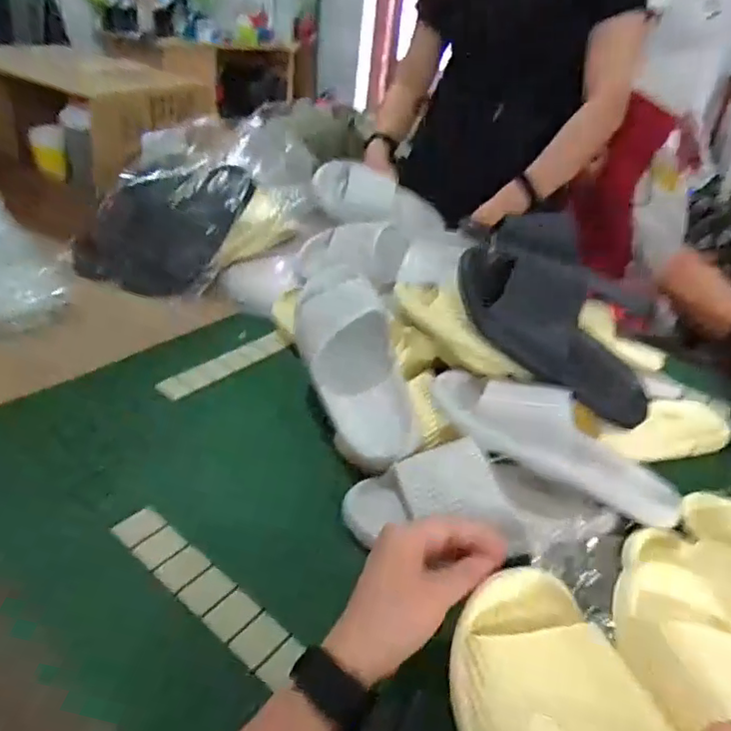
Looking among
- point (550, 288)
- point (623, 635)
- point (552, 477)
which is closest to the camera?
point (623, 635)

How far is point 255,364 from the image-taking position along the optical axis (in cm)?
74.4

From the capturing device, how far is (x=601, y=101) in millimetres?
968

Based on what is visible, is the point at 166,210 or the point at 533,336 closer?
the point at 533,336

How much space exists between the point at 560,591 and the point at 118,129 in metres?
0.925

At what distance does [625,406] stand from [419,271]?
1.643ft

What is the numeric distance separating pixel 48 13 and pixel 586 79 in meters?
2.201

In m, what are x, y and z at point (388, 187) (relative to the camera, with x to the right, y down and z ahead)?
(0.039, -0.299, 0.975)

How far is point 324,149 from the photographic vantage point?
1.549m

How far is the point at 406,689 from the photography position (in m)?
0.358

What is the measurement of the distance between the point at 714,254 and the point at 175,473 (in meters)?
0.869

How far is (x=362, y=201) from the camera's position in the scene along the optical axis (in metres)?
0.980

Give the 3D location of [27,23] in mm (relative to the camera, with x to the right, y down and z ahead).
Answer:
(-1234, -1248, 2112)

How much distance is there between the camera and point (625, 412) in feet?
2.114

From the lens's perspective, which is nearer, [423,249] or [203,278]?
[203,278]

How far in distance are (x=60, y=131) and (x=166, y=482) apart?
89.5 centimetres

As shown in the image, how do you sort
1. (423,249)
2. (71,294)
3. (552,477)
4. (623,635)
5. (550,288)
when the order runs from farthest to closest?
(423,249) > (71,294) > (550,288) > (552,477) > (623,635)

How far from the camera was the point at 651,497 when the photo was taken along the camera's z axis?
57.8 cm

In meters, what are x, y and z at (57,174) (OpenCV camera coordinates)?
(-0.639, -0.397, 1.197)

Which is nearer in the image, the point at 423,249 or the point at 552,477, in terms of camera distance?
the point at 552,477

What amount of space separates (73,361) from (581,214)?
4.924ft

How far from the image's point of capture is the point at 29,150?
118.5cm

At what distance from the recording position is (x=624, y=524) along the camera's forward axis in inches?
22.38
